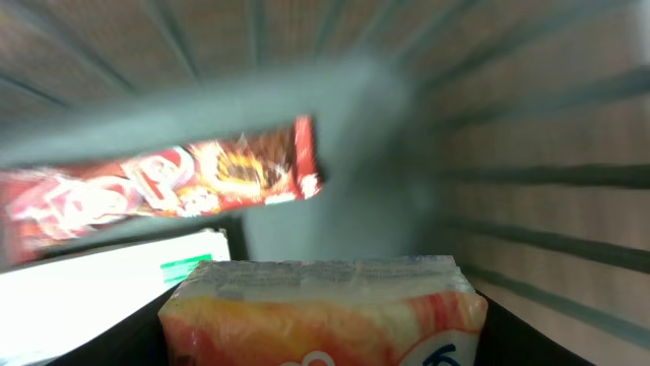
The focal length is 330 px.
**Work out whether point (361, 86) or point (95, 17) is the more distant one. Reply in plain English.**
That would be point (361, 86).

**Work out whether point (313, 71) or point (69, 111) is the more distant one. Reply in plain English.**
That would be point (313, 71).

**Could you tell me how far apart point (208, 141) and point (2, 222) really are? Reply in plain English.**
Around 12.1 centimetres.

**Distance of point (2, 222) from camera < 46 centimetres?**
Yep

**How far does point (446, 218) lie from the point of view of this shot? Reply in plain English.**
Its depth is about 24.4 centimetres.

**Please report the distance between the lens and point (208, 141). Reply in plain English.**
Roughly 21.4 centimetres from the viewpoint.

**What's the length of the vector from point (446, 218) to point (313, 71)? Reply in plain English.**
That's roughly 14.3 centimetres.

